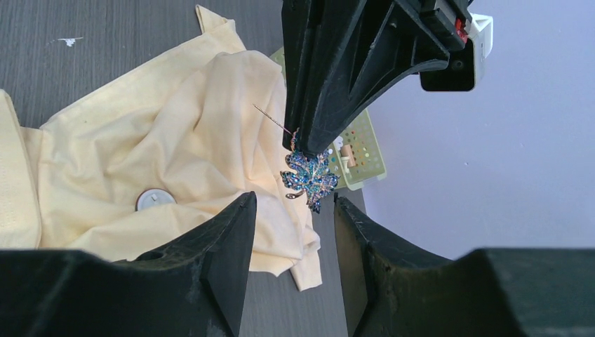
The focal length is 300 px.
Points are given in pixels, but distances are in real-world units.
Report the point-to-point distance between the spot at pixel (192,188) and the spot at pixel (563,83).
Answer: Approximately 0.66 m.
How far away from the viewer does the spot at pixel (351,85) sit?
Answer: Approximately 0.15 m.
Find the distance between the spot at pixel (229,211) and the camera.
Answer: Approximately 0.12 m.
Is the spot at pixel (414,208) less than 1.2 m away from where the picture was taken? True or false?
Answer: True.
From where the camera is, is the spot at pixel (47,57) the more distant one compared to the spot at pixel (563,83)? True or false?
Answer: False.
